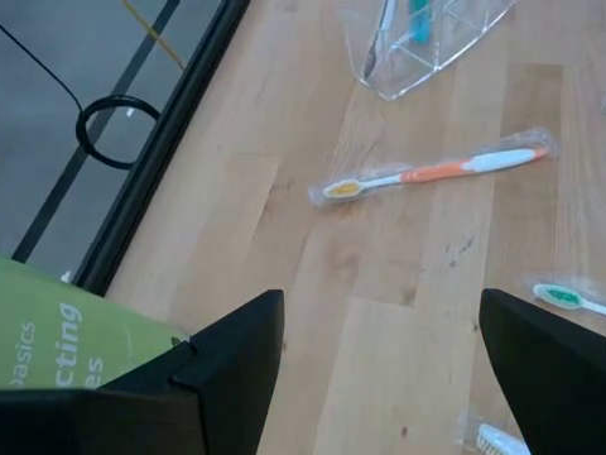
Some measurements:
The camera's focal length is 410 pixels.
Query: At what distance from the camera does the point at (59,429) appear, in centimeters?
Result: About 3.8 cm.
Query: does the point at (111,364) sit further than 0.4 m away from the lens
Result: No.
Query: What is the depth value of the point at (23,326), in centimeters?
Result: About 16.6 cm.
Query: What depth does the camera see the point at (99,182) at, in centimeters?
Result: About 160.0 cm.
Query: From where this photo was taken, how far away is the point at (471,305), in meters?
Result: About 0.279 m.
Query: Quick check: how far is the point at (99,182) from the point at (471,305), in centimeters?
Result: About 160.1 cm.
